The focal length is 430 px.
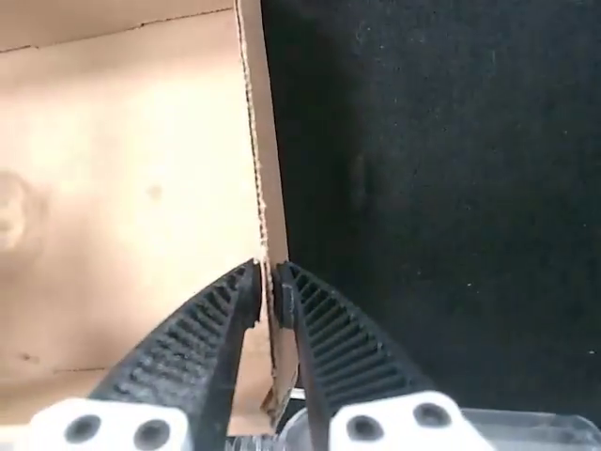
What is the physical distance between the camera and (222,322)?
10.5cm

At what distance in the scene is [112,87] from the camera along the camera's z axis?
0.188 metres

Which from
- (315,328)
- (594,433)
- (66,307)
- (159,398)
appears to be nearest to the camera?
(159,398)

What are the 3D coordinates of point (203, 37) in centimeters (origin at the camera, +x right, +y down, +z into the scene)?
(-3.8, -7.7, 17.9)

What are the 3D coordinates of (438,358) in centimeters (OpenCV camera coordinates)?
(5.2, 5.0, 15.6)

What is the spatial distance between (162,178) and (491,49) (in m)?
0.139

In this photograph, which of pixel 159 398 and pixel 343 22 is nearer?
pixel 159 398

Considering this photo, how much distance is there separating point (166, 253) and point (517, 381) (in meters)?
0.143

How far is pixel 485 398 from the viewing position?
0.501 feet

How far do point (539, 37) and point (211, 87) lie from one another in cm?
12.6

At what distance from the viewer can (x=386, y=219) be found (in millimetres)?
161

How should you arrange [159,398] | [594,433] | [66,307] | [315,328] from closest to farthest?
[159,398] < [315,328] < [594,433] < [66,307]

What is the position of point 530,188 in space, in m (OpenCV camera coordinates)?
(0.084, -0.012, 0.153)

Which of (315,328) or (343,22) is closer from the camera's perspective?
(315,328)

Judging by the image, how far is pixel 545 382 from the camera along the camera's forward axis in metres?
0.150

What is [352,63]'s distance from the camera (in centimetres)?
16.6

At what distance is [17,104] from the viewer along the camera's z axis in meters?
0.195

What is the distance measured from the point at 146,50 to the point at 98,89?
0.092 ft

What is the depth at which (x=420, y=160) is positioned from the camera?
0.525 ft

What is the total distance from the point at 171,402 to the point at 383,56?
140mm

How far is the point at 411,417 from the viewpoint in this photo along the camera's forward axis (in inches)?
3.04

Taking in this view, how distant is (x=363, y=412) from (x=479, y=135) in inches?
4.59

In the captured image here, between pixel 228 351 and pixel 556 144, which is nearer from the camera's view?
pixel 228 351
